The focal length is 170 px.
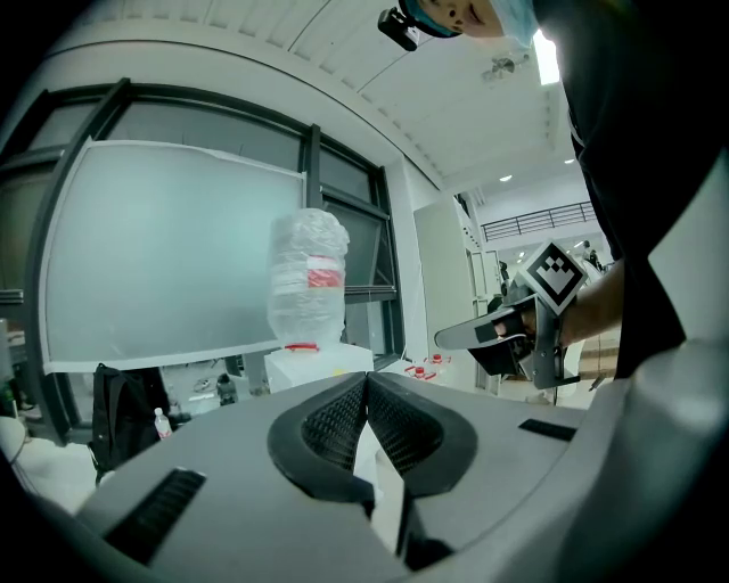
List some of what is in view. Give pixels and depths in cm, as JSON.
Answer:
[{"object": "dispenser", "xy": [318, 364], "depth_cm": 48.2}]

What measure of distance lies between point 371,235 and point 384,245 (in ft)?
0.62

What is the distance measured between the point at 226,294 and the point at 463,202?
760.6cm

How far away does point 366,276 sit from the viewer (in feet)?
5.99

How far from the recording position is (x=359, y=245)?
177.1 centimetres

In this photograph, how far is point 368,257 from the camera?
1.86 metres

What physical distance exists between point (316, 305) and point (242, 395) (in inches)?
39.64

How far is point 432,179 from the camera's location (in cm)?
246.6

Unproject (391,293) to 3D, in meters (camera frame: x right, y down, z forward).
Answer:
(0.281, 0.042, 1.819)

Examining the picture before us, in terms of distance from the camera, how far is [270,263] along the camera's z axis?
537mm

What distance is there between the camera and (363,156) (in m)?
1.86

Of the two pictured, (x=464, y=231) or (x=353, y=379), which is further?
(x=464, y=231)

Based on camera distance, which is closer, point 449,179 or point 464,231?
point 464,231

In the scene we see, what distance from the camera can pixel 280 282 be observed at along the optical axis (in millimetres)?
517

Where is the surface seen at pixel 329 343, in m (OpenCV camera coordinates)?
(-0.123, 0.189, 0.579)

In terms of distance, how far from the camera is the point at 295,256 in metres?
0.51

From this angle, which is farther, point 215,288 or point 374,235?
point 374,235

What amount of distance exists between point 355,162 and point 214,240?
5.991ft
